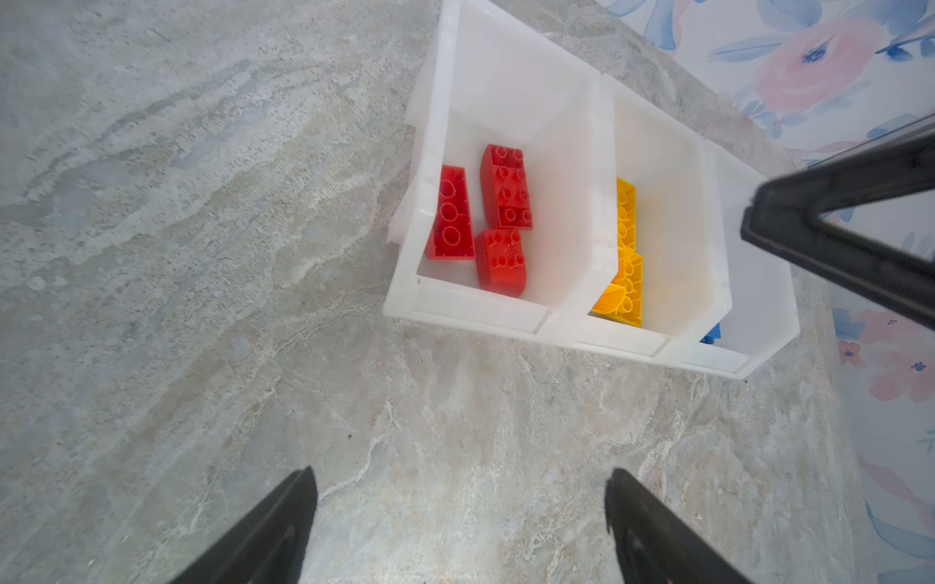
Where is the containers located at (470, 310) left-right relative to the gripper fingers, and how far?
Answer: About 9 mm to the right.
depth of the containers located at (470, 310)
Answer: I'd say 203 mm.
